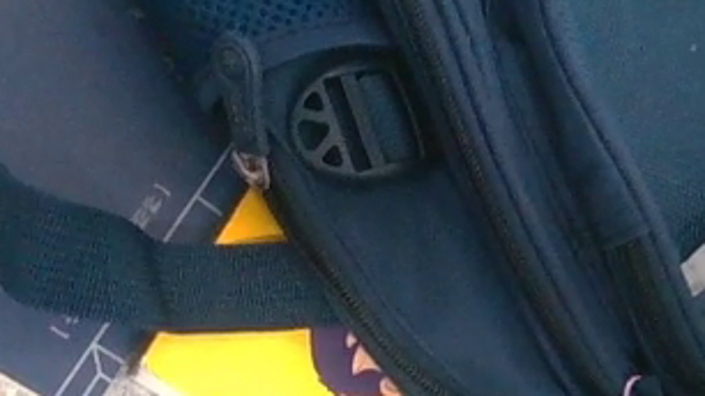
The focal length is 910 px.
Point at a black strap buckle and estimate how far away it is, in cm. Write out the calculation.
Location: (355, 125)
Edges: (296, 149), (409, 103)
Apparent size = sqrt((409 - 296)**2 + (149 - 103)**2) = 122 px
True size ~ 3.2 cm
Depth = focal length * true size / apparent size = 910 * 3.2 / 122 = 23.9 cm
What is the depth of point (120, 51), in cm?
24.4
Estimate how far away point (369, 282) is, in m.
0.239
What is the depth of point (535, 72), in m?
0.236
